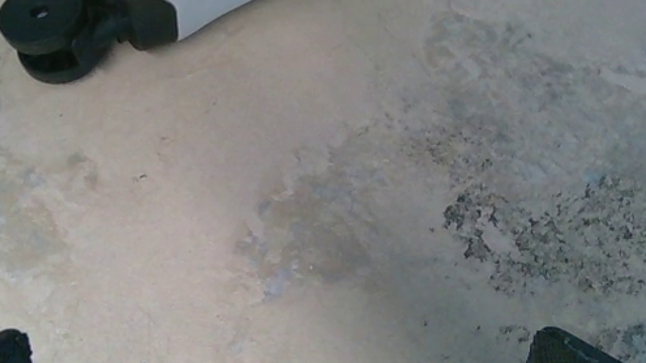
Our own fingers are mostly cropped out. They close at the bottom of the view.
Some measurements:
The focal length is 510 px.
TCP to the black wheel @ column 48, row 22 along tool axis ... 269 millimeters
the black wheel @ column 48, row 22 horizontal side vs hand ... left
